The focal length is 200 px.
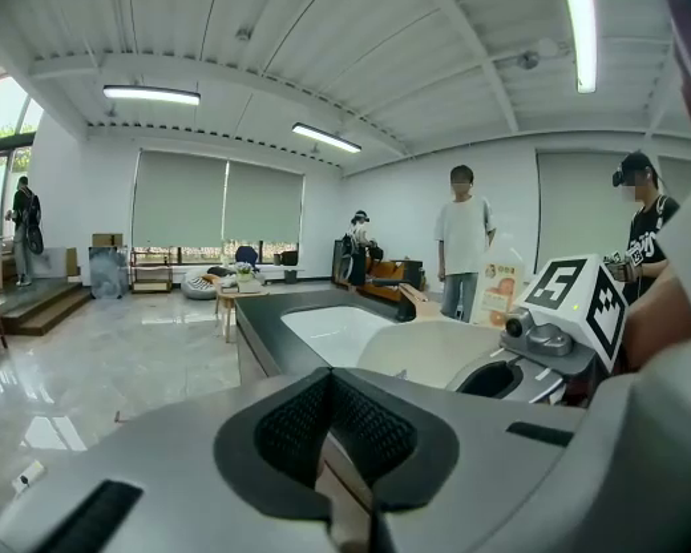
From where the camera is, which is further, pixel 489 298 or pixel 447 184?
pixel 447 184

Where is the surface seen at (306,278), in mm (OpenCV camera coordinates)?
(-952, 52, 4807)

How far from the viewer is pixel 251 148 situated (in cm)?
324.7

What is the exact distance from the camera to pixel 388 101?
79.21 inches

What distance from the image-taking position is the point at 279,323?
47.8 centimetres

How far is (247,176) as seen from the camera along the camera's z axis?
356.1cm

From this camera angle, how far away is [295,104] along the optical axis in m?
1.91

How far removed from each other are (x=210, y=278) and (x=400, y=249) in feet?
11.16

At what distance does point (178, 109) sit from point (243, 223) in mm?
2389

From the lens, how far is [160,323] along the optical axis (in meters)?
1.70

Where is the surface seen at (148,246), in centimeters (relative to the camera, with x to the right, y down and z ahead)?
(-354.6, -51.9, 266.1)

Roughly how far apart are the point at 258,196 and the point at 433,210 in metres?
3.42

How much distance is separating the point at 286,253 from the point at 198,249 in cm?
185.3

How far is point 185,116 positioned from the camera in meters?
2.00

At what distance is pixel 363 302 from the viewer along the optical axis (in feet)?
2.52

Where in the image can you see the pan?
[424,347]

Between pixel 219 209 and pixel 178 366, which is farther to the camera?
pixel 219 209

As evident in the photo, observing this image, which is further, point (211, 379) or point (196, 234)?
point (196, 234)
